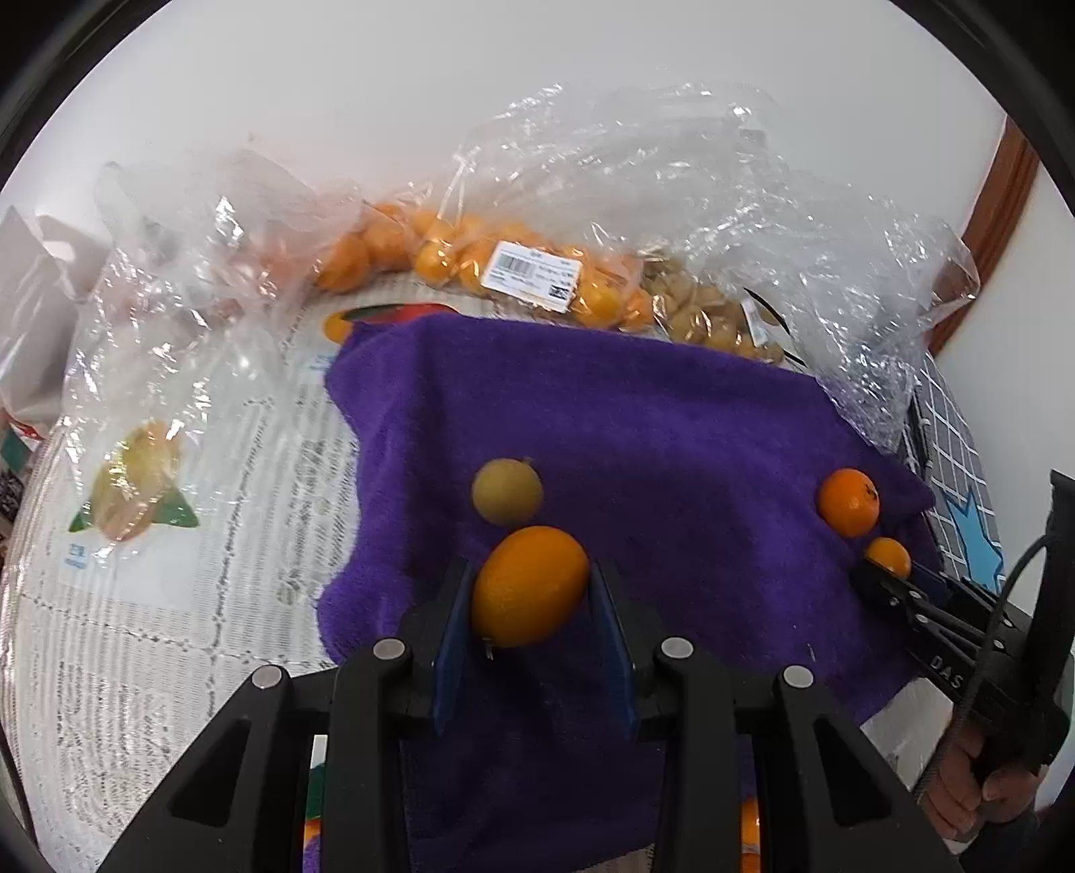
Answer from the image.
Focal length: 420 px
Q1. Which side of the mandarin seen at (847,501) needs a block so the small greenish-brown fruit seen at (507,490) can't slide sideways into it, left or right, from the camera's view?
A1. left

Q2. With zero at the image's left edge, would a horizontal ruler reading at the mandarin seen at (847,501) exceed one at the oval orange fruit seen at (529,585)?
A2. yes

